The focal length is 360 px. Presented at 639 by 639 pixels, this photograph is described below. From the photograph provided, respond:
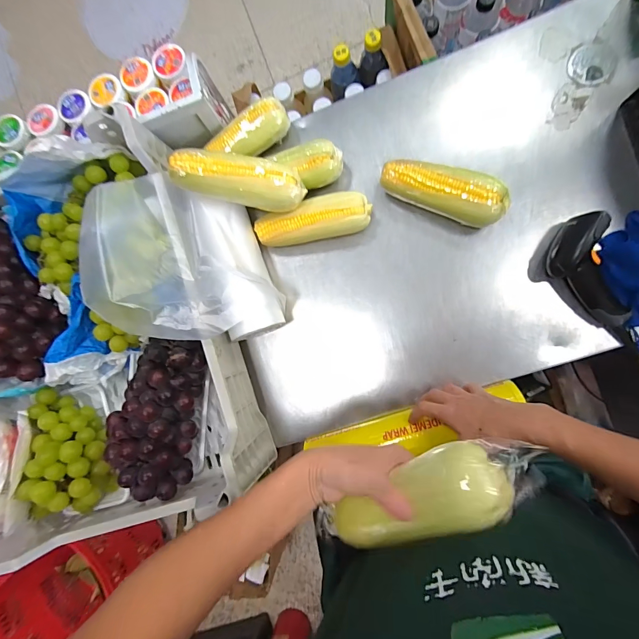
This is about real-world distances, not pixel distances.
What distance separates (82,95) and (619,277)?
84.1 cm

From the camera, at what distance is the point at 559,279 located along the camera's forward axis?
516mm

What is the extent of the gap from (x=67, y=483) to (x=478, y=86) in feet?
2.734

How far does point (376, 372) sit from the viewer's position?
0.572 metres

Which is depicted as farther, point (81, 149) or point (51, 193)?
point (51, 193)

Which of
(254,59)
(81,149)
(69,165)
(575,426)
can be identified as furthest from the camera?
(254,59)

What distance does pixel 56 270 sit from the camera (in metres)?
0.516

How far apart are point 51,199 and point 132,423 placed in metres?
0.377

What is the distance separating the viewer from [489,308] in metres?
0.541

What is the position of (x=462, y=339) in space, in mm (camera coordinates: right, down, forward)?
(217, 31, 546)

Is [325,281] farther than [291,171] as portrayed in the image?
Yes

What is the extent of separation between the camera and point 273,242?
555mm

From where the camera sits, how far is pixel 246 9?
145.7cm

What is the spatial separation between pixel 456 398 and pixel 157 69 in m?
0.649

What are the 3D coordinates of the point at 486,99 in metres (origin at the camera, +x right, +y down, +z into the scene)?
(0.253, -0.335, 0.547)

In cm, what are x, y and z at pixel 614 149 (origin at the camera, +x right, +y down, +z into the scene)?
(42.8, -24.6, 52.2)

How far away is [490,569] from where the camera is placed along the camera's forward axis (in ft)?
0.709

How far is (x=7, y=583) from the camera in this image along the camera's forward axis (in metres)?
1.179

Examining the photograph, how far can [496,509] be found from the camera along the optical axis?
25.8 cm

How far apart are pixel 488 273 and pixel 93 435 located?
638mm

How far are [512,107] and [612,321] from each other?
345 mm

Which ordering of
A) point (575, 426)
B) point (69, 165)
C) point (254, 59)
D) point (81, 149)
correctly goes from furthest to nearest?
point (254, 59)
point (69, 165)
point (81, 149)
point (575, 426)

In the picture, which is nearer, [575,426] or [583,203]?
[575,426]
